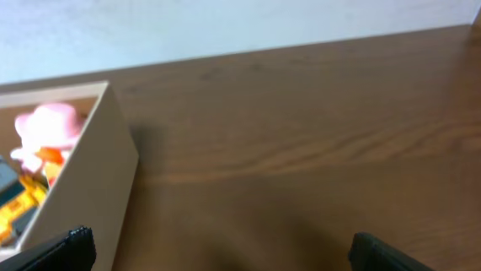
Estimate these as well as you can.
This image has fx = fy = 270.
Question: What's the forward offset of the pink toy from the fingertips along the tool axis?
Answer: about 150 millimeters

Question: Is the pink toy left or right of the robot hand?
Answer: left

